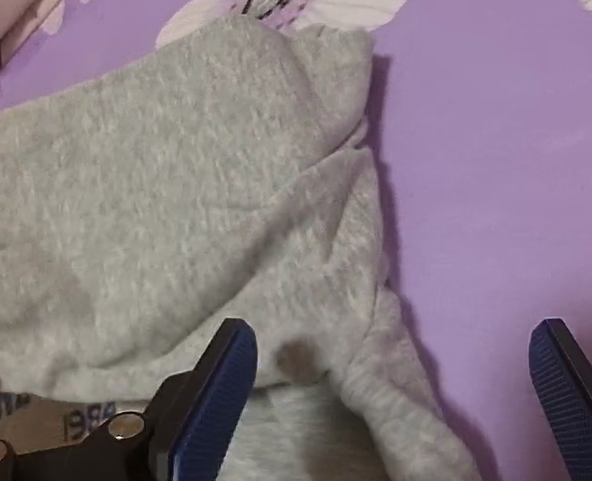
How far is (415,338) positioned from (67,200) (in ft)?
0.469

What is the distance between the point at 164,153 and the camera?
185 millimetres

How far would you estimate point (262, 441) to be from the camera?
168mm

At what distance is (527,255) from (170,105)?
0.468 feet

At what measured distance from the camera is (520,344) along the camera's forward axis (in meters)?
0.138

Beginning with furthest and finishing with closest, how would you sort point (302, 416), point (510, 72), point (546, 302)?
point (510, 72) → point (302, 416) → point (546, 302)

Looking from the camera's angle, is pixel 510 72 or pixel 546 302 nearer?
pixel 546 302

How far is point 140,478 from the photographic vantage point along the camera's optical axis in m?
0.075

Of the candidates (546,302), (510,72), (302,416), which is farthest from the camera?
(510,72)

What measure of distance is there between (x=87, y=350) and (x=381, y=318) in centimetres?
11.1

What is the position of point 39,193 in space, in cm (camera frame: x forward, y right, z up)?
(19.0, -10.8, 1.7)

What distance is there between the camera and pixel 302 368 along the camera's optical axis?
15.9 cm

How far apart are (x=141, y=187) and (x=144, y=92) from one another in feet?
0.133

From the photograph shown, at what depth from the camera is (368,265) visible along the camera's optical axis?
0.162 meters

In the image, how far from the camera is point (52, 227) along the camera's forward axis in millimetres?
188

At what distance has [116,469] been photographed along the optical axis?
7.2 cm

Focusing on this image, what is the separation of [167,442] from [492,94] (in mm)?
170

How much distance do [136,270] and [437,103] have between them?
13.5cm

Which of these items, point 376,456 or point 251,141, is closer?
point 376,456

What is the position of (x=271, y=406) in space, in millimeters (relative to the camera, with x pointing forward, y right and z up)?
(171, -10, -58)

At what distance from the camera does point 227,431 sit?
3.78 inches

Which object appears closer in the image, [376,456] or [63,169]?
[376,456]

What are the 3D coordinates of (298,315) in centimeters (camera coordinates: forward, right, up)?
(15.9, 0.0, -2.4)
